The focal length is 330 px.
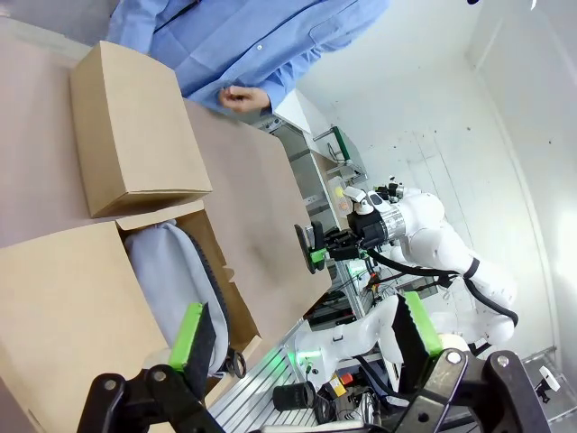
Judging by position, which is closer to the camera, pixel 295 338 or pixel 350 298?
pixel 295 338

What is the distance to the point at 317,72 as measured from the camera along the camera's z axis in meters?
2.688

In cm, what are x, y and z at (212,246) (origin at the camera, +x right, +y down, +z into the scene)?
(-11.8, 3.9, 49.5)

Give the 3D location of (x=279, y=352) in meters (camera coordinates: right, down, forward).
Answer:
(-0.027, 0.401, 0.949)

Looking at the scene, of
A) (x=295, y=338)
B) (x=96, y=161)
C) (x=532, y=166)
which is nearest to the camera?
(x=96, y=161)

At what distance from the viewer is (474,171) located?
294.6cm

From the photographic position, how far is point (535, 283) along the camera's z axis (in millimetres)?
2696

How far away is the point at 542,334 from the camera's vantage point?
103.80 inches

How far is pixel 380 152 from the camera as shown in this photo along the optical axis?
3.240 metres

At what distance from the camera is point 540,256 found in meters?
2.688

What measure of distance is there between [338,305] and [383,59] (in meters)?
2.237

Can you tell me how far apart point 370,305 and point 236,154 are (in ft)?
5.637

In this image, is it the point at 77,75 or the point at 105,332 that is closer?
the point at 105,332

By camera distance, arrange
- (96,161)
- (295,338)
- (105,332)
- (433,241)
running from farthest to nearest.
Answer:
(295,338)
(433,241)
(96,161)
(105,332)

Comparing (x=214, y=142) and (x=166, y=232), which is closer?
(x=166, y=232)

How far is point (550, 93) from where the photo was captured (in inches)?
76.89

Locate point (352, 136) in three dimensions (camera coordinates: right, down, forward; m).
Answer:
(0.676, -0.889, 3.321)

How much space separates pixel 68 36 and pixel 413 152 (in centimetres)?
307.8

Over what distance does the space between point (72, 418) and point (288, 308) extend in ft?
2.195

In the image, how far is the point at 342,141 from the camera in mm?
2023

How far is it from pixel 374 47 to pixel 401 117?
2.936 feet

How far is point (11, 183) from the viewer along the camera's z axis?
27.9 cm

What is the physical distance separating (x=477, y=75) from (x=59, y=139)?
3.791 meters
